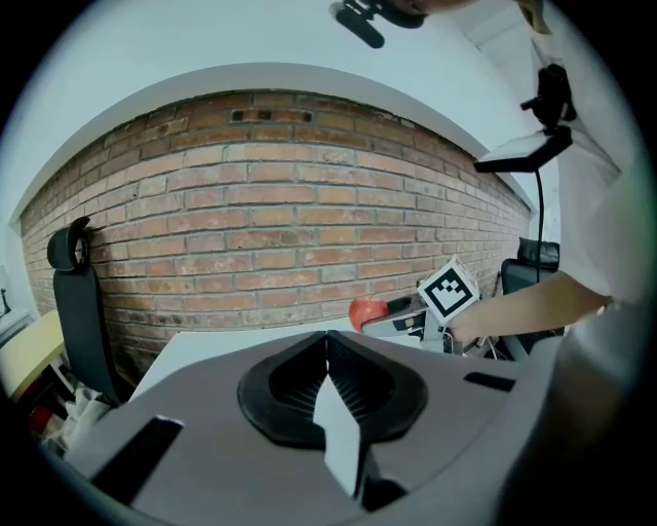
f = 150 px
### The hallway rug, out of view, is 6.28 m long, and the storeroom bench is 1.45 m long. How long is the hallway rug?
The hallway rug is 6.28 m long.

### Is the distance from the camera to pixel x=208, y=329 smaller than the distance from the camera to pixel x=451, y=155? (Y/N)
Y

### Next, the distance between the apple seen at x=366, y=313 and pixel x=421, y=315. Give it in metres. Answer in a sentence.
The real-world distance between the apple seen at x=366, y=313 and pixel x=421, y=315 is approximately 0.095 m.

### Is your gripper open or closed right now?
It looks closed, or nearly so.

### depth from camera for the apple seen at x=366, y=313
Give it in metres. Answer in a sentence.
The apple seen at x=366, y=313 lies at roughly 0.266 m from the camera.

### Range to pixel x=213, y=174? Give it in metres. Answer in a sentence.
The depth of pixel x=213, y=174 is 0.317 m.

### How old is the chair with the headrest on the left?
Can't tell from the photo.

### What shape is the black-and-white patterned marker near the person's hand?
Square.

